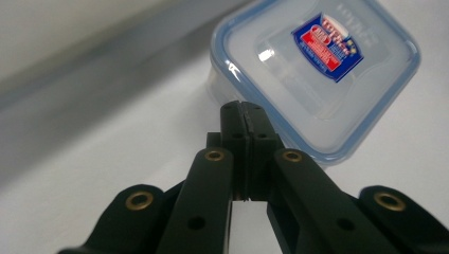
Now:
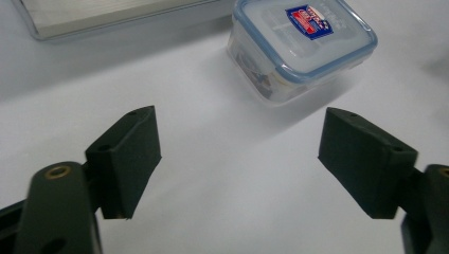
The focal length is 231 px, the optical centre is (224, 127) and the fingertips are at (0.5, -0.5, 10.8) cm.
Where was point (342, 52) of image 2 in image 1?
[380, 89]
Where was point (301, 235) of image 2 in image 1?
out of view
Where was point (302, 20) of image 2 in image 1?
[318, 47]
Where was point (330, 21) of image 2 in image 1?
[357, 36]
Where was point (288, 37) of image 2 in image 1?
[307, 91]
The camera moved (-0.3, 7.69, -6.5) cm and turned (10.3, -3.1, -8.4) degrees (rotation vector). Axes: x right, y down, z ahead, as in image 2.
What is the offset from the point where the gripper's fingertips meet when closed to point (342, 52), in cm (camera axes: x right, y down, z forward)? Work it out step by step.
In image 1: (380, 89)
Lens distortion: small
With the camera's turn undone = (380, 89) rotated by (-10.3, 3.1, 8.4) degrees = (399, 155)
Parallax in y = 155 - 52 = 103 px
Pixels from centre = 155 - 127 = 28 px
Depth = (focal length * move down - pixels from centre * move ahead) / parallax = (231 * 7.69 - 28 * (-6.5)) / 103 = (1776.39 - (-182)) / 103 = 1958.39 / 103 = 19.0 cm
Right of the camera = (x - centre x) * depth / focal length = (342 - 224) * 19.0 / 231 = 9.7 cm
Down from the camera = (y - centre y) * depth / focal length = (52 - 127) * 19.0 / 231 = -6.2 cm
From the fingertips = (right, down, depth) - fingertips = (9.7, -6.2, 19.0) - (0.5, -0.5, 10.8) = (9.2, -5.7, 8.2) cm
Is that point where the fingertips would close? no
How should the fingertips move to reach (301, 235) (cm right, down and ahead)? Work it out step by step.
In image 1: out of view, so can't triangulate
Depth ~ 16.4 cm
Right of the camera = (x - centre x) * depth / focal length = (301 - 224) * 16.4 / 231 = 5.5 cm
Down from the camera = (y - centre y) * depth / focal length = (235 - 127) * 16.4 / 231 = 7.7 cm
From the fingertips = (right, down, depth) - fingertips = (5.5, 7.7, 16.4) - (0.5, -0.5, 10.8) = (5.0, 8.2, 5.6) cm
Is that point where the fingertips would close? no
